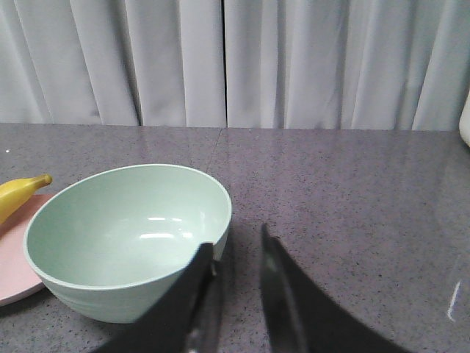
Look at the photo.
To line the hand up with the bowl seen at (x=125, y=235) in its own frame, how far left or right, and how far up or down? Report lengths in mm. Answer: 136 to the left, 162 down
